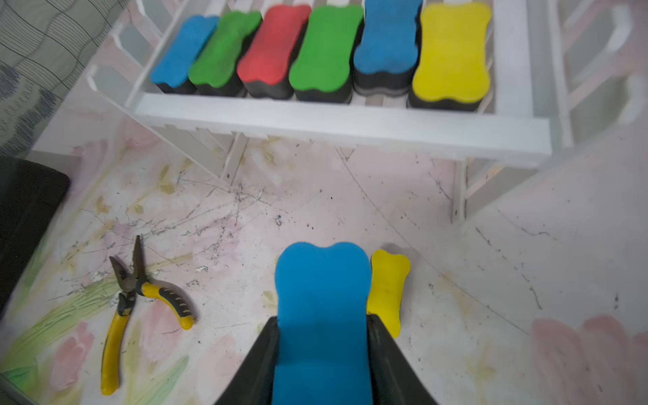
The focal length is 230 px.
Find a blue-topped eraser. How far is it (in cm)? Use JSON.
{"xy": [385, 56], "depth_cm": 13.5}
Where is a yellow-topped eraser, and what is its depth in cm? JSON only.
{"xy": [451, 76], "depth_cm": 12.2}
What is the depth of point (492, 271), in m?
0.219
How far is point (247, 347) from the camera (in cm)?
24.2
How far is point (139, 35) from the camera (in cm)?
17.9
